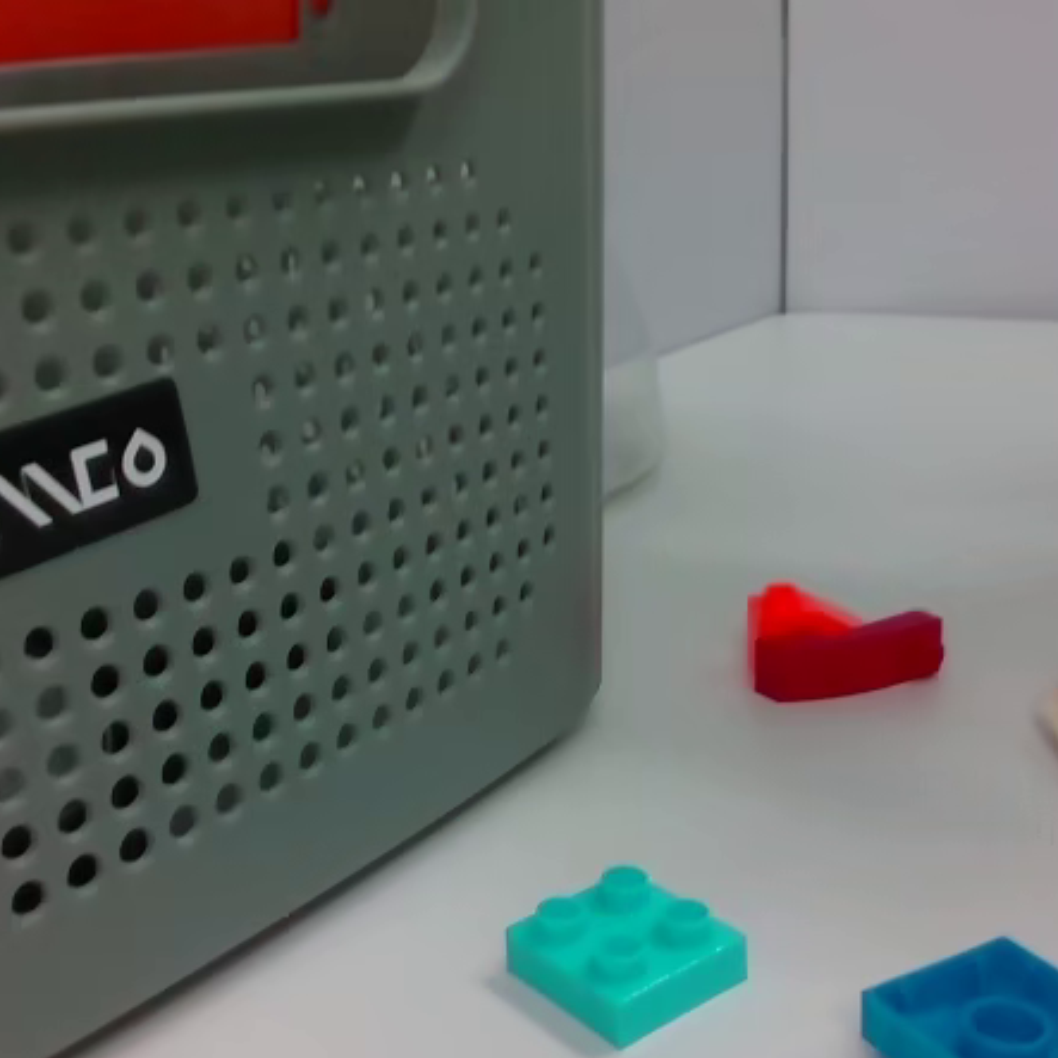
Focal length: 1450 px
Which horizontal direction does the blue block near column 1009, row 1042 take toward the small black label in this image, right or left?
left

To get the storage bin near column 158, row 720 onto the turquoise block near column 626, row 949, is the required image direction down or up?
down

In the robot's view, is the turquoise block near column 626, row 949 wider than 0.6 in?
yes

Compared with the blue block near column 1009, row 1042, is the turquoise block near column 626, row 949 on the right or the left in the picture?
left

